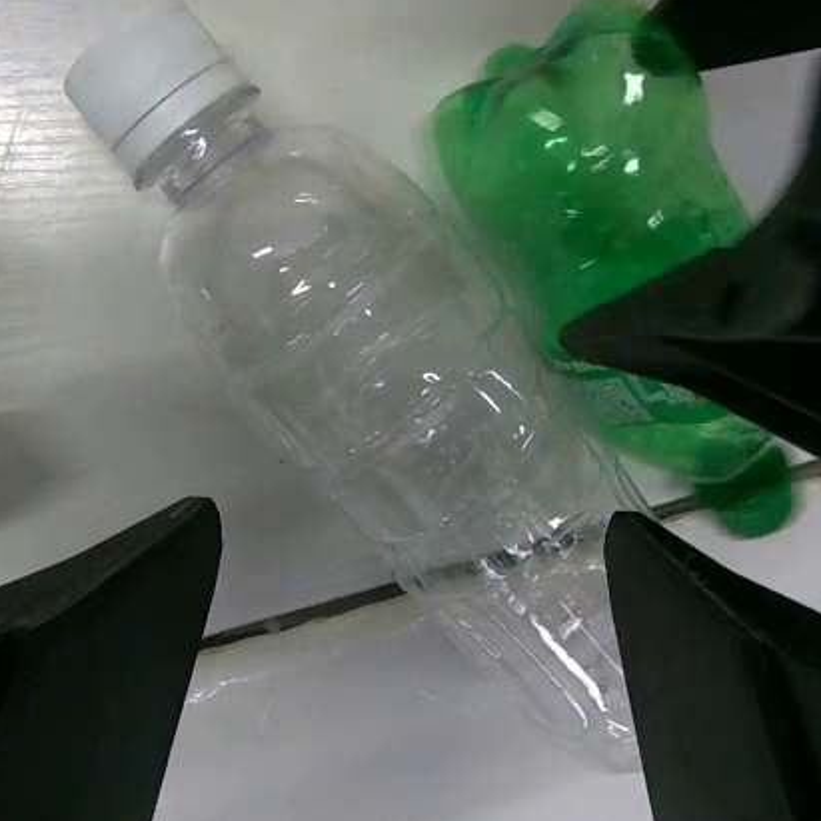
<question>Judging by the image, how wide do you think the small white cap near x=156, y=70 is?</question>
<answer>Best guess: 2.9 cm.</answer>
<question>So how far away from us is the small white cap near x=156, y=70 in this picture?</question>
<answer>Depth: 14.5 cm.</answer>
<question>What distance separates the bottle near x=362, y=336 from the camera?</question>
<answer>Roughly 15.9 cm.</answer>
